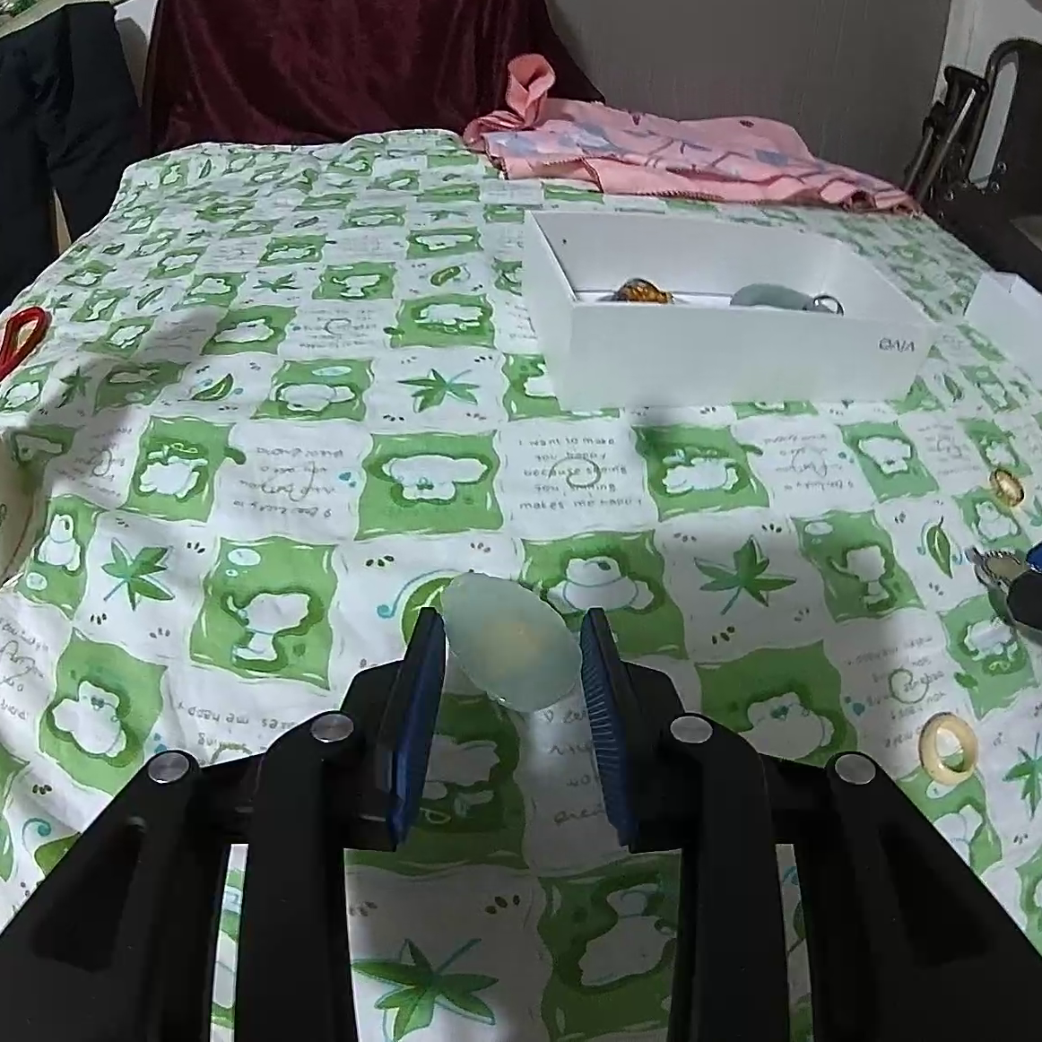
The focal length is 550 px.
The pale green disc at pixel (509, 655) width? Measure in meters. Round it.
0.03m
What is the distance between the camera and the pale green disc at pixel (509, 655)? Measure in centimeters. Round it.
12cm
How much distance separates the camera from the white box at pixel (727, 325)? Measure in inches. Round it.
7in
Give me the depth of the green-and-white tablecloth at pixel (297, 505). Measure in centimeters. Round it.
17cm
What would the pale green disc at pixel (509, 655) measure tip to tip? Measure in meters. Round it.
0.04m
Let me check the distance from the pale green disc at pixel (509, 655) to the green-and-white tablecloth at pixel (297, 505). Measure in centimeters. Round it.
9cm
